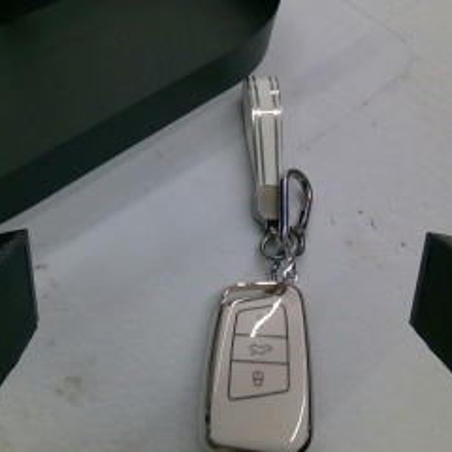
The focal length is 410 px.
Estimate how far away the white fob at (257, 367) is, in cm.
15.7
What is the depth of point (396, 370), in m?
0.173
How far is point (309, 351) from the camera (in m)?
0.164
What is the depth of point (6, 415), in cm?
16.0
